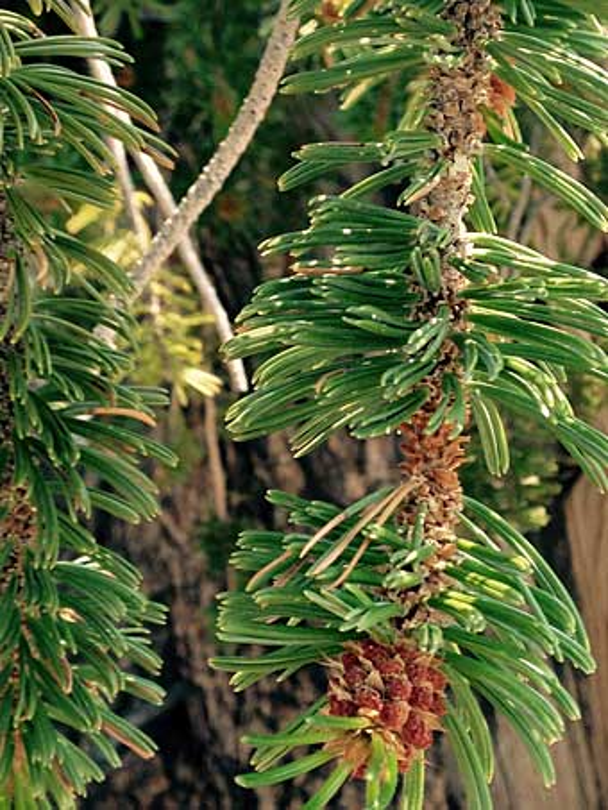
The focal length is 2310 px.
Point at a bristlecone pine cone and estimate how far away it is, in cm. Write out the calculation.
Position in the image: (388, 698)
Edges: (369, 641), (408, 767)
Span in pixels = √((408 - 369)² + (767 - 641)²) = 132 px
Real span ≈ 2.8 cm
Depth = focal length · real span / span in pixels = 2310 · 2.8 / 132 = 49.0 cm
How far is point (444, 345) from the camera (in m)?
0.504
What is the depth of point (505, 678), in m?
0.488
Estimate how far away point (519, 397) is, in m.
0.503
